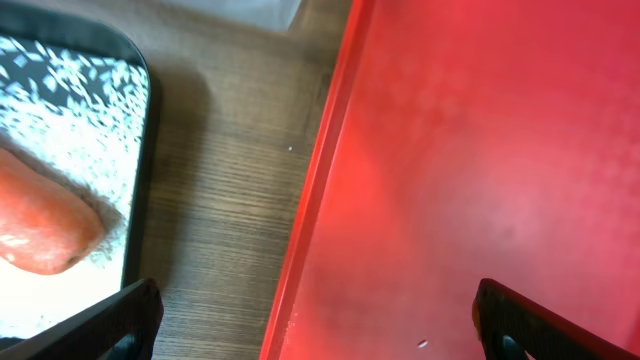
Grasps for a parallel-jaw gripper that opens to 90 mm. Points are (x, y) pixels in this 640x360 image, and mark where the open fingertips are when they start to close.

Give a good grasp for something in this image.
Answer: [[114, 201], [161, 210]]

